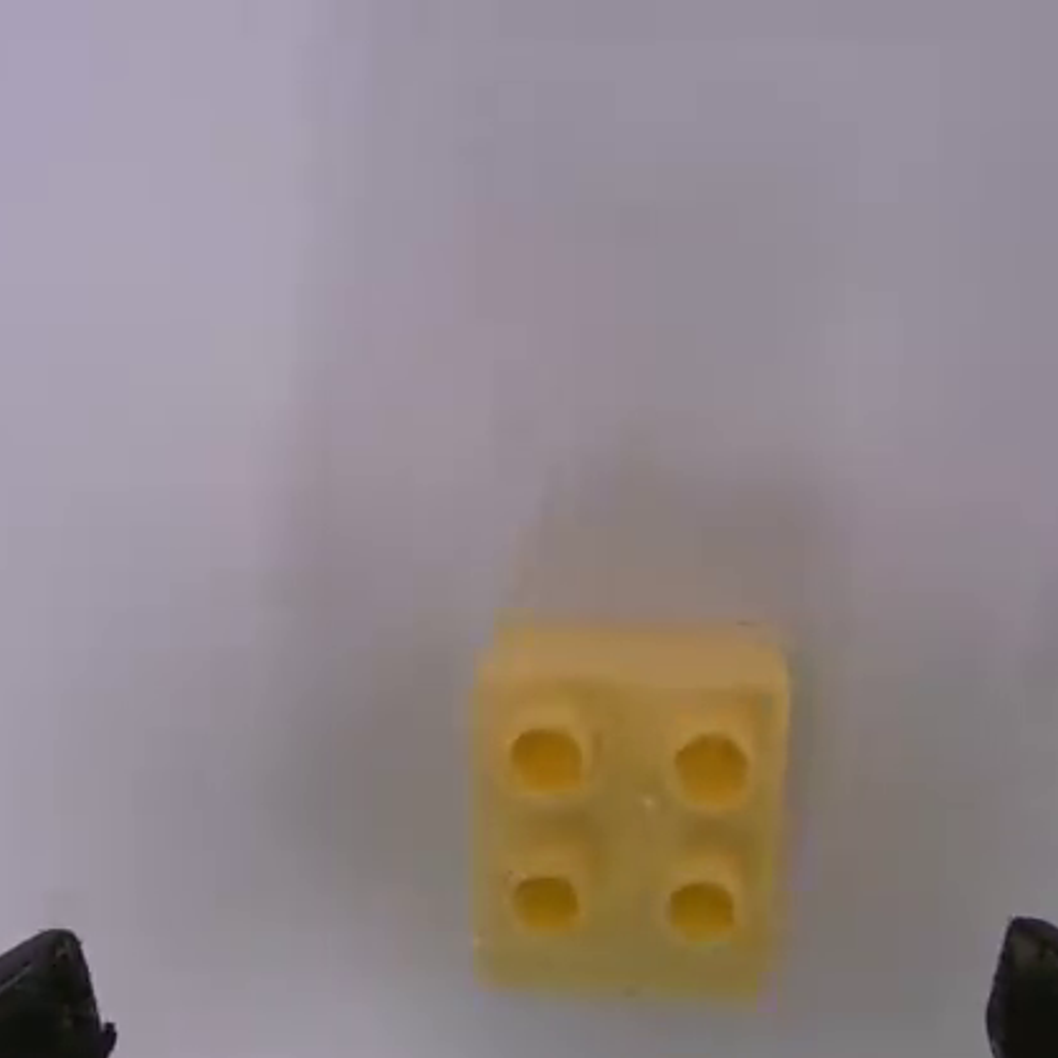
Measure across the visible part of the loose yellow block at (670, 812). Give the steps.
Physical size ≈ 3.1 cm
Endpoints: (473, 804), (781, 817)
Size in the image = sqrt((781 - 473)^2 + (817 - 804)^2) = 308 px
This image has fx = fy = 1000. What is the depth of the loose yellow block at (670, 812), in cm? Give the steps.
Distance = focal length * physical size / size in the image = 1000 * 3.1 / 308 = 10.1 cm
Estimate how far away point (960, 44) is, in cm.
9.7
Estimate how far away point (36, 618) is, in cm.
12.4
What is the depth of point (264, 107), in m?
0.105
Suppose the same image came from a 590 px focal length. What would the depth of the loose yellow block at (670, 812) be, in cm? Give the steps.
Distance = focal length * physical size / size in the image = 590 * 3.1 / 308 = 5.9 cm
